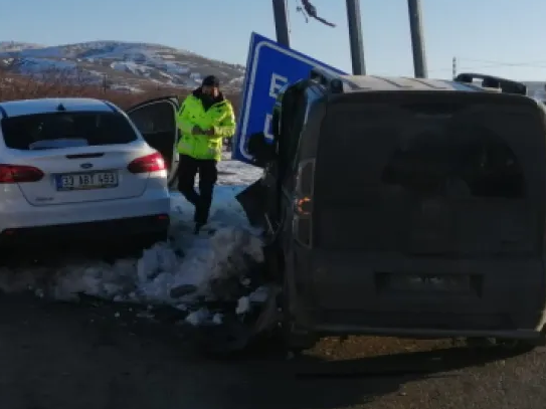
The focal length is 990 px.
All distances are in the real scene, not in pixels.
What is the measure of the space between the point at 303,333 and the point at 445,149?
4.81ft

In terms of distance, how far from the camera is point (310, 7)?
12114 millimetres

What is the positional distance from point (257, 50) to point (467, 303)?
5.58 metres

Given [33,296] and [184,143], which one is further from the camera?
[184,143]

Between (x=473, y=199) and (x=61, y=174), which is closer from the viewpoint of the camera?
(x=473, y=199)

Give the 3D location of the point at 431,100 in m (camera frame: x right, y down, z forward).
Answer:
(0.98, -0.64, 6.13)

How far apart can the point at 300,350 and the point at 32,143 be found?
11.9 ft

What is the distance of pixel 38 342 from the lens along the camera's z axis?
7206 millimetres

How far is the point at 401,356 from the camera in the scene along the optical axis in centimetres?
698

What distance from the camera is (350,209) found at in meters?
6.16

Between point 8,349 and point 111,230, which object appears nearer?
point 8,349

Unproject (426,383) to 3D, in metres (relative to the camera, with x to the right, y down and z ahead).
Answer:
(0.99, 1.15, 6.34)

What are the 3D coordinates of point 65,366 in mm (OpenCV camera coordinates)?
(-1380, 1079, 6594)

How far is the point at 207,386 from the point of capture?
621 centimetres

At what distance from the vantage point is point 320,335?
6.30m

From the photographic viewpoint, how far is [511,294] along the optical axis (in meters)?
6.10

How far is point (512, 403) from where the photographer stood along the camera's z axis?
5924 millimetres

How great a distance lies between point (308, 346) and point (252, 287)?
7.54ft

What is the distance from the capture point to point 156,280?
887cm

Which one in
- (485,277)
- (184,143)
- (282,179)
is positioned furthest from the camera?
(184,143)

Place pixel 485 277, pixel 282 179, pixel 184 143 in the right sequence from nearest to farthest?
1. pixel 485 277
2. pixel 282 179
3. pixel 184 143

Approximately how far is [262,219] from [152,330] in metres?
2.66

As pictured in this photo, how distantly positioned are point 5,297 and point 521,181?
4.73 m
